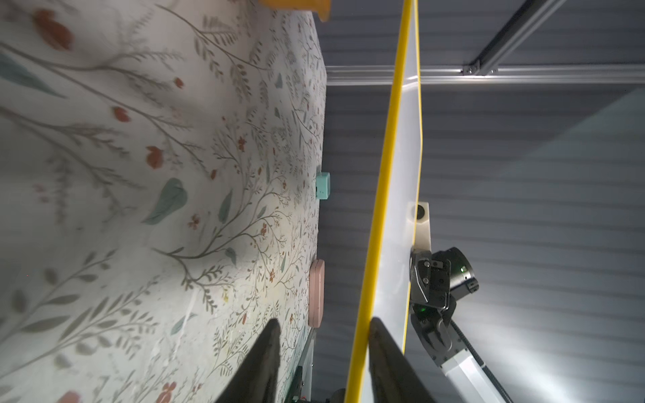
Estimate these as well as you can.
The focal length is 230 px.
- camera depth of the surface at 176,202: 14.1 centimeters.
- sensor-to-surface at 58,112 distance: 8.3 centimeters.
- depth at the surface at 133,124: 11.1 centimeters.
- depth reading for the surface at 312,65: 48.6 centimeters.
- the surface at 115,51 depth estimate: 10.1 centimeters.
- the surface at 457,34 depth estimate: 53.6 centimeters.
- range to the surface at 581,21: 47.2 centimeters.
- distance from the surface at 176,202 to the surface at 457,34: 68.1 centimeters.
